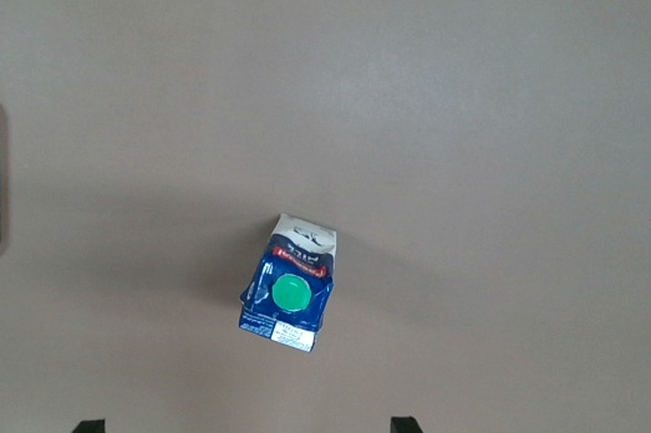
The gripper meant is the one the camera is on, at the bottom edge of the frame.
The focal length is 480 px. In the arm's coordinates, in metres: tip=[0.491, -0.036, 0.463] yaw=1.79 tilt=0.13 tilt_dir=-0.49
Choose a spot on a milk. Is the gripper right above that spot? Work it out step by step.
Milk: at (289, 288)
Spot straight below the gripper: (297, 226)
Error right in the picture ≈ -0.002 m
Error up in the picture ≈ -0.032 m
Picture right, in the arm's axes = (cos(yaw), sin(yaw)) = (cos(1.79), sin(1.79)) = (-0.217, 0.976)
Picture up, in the arm's axes = (-sin(yaw), cos(yaw)) = (-0.976, -0.217)
Move = error right × picture right + error up × picture up = -0.002 × (-0.217, 0.976) + (-0.032) × (-0.976, -0.217) = (0.032, 0.005) m
Goal = tip + move = (0.491, -0.036) + (0.032, 0.005) = (0.523, -0.031) m
Distance to move = √(0.032² + 0.005²) = 0.032 m
Lined up (within 0.02 m)? 0.032 ≥ 0.02, so no
